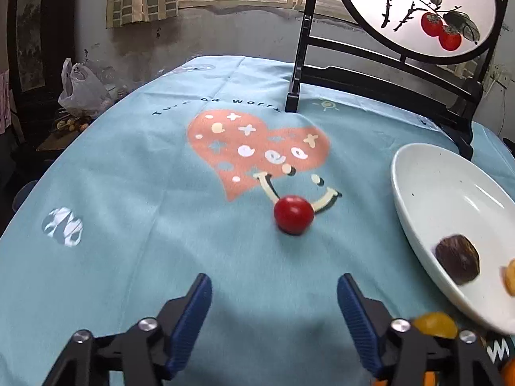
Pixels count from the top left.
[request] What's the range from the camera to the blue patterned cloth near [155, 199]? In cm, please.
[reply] approximately 18.5 cm
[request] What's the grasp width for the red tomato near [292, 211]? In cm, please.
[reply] approximately 2.9 cm
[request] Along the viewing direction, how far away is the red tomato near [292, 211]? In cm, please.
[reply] approximately 17.9 cm
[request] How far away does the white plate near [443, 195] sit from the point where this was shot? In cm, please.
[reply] approximately 24.4 cm
